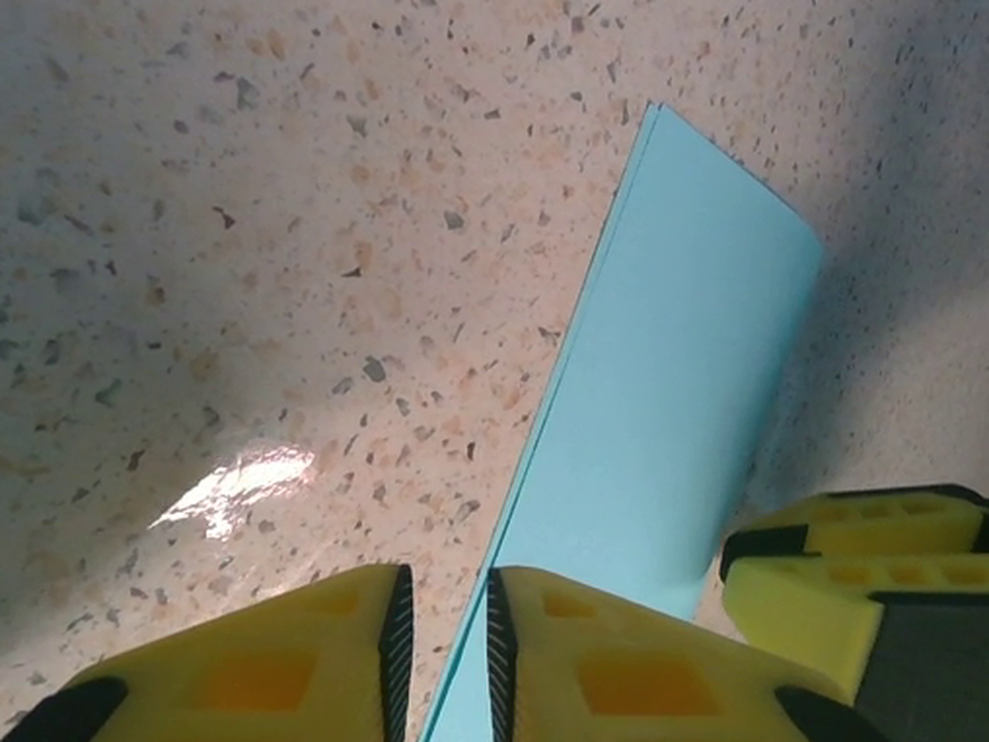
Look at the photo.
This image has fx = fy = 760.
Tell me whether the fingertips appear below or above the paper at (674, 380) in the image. Below
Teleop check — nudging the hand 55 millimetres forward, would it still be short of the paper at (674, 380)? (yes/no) Yes
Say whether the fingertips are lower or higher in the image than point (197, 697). Higher
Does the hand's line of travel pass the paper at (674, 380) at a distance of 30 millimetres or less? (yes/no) No
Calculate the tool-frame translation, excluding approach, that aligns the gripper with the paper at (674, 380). Right 52 millimetres, down 20 millimetres
